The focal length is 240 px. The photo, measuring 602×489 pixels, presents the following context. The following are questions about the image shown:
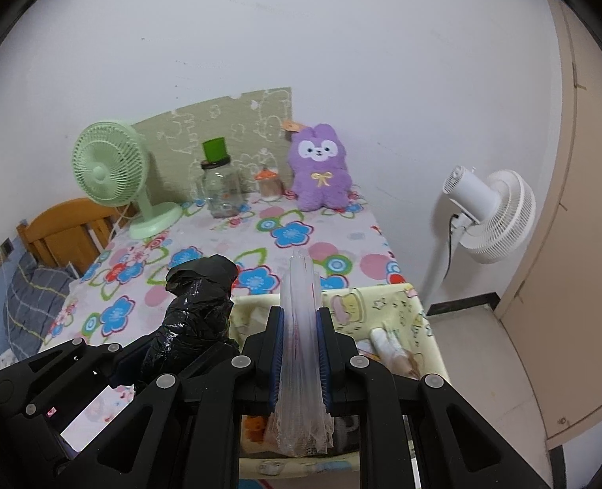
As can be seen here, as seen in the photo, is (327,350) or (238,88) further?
(238,88)

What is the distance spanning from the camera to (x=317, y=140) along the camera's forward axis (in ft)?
1.763

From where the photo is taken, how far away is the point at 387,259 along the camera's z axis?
395 millimetres

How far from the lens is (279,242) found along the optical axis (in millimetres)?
459

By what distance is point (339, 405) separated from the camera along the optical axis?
2.49 inches

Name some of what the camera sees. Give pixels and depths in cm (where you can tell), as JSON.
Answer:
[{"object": "wooden headboard", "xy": [64, 232]}, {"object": "beige door", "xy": [578, 220]}, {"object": "table", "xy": [206, 236], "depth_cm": 50.1}, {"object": "orange cap", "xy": [268, 175], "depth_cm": 55.0}, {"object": "rolled white cloth", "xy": [388, 345], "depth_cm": 20.7}]

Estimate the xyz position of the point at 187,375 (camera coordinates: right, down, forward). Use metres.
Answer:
(-0.049, 0.056, 0.085)

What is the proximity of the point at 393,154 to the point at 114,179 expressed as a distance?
702 mm

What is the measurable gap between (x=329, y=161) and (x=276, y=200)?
17.0cm

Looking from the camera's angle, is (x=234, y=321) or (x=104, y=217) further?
(x=104, y=217)

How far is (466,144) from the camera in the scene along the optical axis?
22.85 inches

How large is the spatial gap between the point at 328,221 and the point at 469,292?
999 millimetres

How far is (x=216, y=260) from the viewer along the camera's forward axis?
0.119m

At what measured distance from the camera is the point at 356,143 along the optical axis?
23.73 inches

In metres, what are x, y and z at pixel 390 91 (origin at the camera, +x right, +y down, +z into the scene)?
(0.231, -0.400, 0.513)

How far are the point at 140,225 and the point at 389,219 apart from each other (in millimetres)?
734

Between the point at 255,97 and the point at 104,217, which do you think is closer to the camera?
the point at 255,97

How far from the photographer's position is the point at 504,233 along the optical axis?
43.2cm
